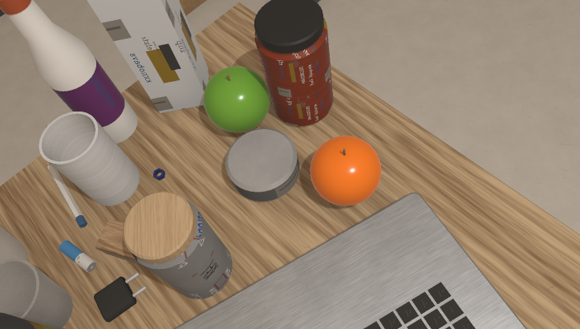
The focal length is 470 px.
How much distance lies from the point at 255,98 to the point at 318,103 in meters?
0.08

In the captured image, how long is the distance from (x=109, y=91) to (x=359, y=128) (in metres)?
0.31

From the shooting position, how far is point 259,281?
49.3cm

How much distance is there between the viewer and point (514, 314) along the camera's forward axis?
44.6 centimetres

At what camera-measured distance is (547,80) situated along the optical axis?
4.398 feet

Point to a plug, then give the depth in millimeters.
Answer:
(116, 298), 502 millimeters

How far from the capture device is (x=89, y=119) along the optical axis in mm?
515

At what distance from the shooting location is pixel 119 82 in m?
1.56

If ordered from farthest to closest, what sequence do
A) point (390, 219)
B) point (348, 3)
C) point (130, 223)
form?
point (348, 3)
point (390, 219)
point (130, 223)

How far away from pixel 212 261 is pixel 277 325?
0.10 metres

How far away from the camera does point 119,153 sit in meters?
0.54

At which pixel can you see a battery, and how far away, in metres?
(78,256), 0.532 metres

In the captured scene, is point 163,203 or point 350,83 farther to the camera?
point 350,83

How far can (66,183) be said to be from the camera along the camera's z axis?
1.971ft

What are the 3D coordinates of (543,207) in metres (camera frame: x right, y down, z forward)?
(0.626, 0.106, 1.166)

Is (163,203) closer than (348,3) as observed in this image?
Yes

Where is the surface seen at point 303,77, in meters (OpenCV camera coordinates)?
(0.015, -0.094, 0.508)

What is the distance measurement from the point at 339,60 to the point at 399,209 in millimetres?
1035

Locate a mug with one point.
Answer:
(95,164)

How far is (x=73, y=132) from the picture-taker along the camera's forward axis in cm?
53.7
